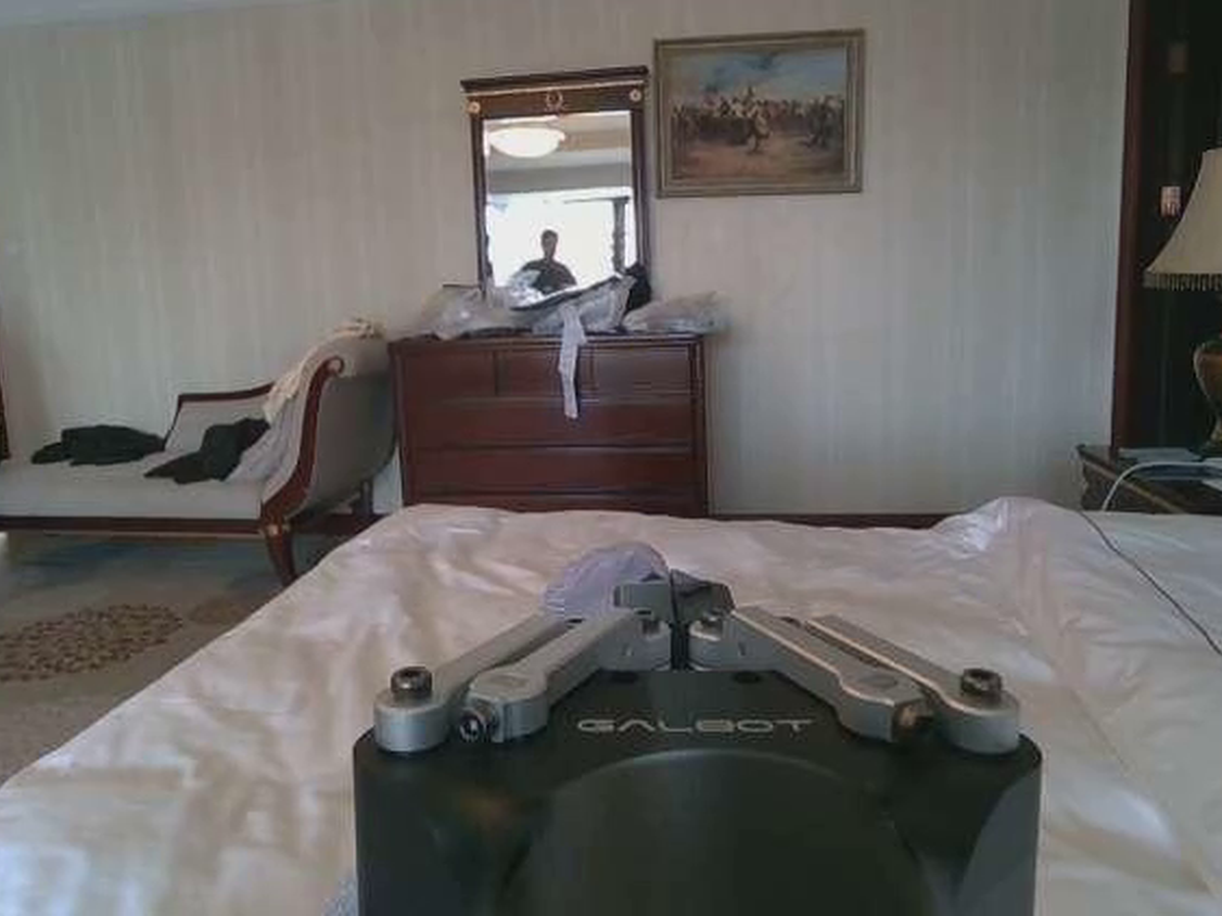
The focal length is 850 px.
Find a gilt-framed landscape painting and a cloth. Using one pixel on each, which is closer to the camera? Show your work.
Gilt-framed landscape painting: pixel (760, 107), depth ≈ 335.1 cm
Cloth: pixel (100, 443), depth ≈ 370.5 cm
Compare the depths: 335.1 < 370.5
Closer to the camera: gilt-framed landscape painting
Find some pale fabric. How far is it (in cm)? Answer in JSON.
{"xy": [202, 797], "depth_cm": 75.1}
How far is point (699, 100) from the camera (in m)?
3.376
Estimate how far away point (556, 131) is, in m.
3.435
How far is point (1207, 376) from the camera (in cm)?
206.1
